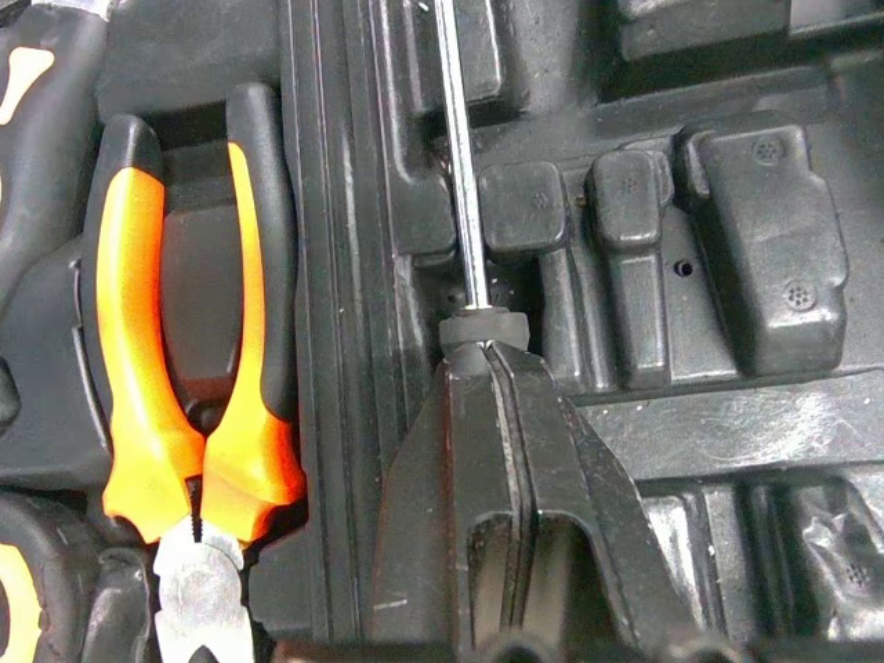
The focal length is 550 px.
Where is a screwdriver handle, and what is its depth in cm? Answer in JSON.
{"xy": [253, 475], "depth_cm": 10.9}
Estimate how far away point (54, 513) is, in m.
0.119
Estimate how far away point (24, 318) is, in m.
0.123
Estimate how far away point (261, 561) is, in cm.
10.7
